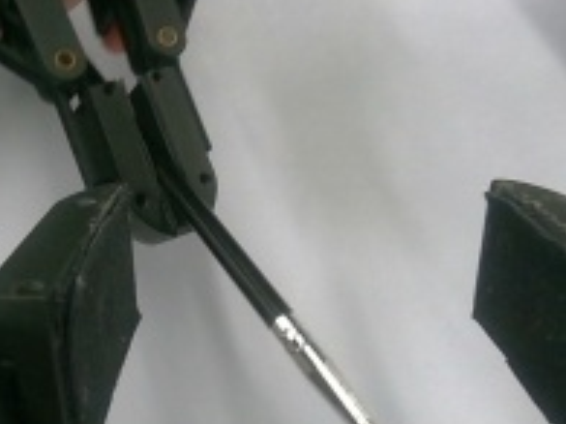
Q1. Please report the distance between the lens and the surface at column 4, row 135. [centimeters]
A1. 29.7

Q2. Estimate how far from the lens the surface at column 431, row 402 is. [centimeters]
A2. 18.9

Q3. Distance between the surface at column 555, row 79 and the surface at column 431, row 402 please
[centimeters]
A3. 12.7

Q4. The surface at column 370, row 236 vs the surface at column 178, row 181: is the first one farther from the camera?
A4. Yes

